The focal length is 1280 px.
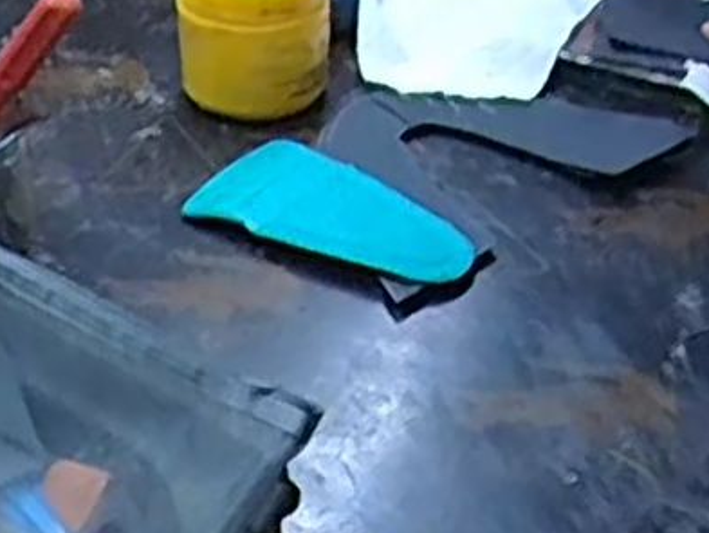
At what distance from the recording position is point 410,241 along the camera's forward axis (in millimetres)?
712

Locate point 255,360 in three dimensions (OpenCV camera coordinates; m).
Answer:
(-0.050, 0.047, 0.642)

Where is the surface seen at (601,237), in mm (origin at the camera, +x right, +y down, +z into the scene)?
(139, -16, 724)

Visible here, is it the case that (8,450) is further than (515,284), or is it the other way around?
(515,284)

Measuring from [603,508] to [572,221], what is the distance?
215mm

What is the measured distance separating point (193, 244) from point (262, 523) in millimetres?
261

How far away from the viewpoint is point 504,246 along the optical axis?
716 millimetres

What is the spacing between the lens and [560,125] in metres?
0.832

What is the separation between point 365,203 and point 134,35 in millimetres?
288

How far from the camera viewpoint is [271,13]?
78.8 centimetres

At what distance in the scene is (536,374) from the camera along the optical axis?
2.084 ft

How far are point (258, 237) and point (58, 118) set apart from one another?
196 mm

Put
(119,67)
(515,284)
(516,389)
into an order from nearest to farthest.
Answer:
(516,389)
(515,284)
(119,67)

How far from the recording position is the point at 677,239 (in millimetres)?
728

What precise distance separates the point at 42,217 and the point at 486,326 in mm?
265

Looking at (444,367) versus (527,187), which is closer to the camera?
(444,367)

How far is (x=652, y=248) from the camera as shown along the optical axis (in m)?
0.717

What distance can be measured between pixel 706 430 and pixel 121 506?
27.3 centimetres

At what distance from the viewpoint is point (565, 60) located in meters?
0.876

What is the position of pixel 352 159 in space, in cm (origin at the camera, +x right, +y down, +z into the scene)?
(-0.1, -6.5, 78.3)

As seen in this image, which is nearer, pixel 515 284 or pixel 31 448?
pixel 31 448

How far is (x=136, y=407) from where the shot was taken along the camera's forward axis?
54.2 cm

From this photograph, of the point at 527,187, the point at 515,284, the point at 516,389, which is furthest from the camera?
the point at 527,187
